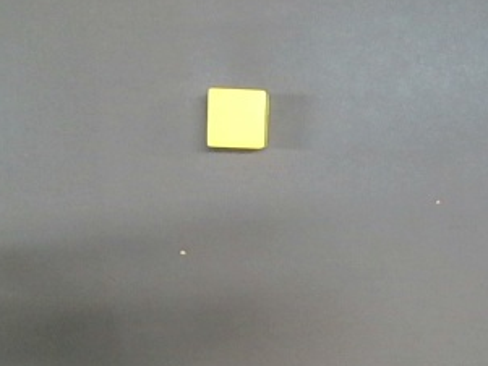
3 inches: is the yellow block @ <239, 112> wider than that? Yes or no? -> no
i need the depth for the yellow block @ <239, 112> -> 52.6 centimetres
